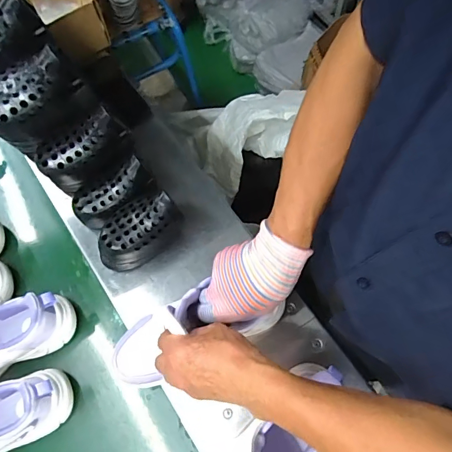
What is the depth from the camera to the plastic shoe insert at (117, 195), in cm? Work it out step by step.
Edge pixels: (78, 219), (145, 168)
True span across the view ≈ 12.7 cm
Span in the image = √((145 − 78)² + (219 − 168)²) = 84 px
Focal length ≈ 400 px
Depth = focal length × true span / span in the image = 400 × 12.7 / 84 = 60.5 cm
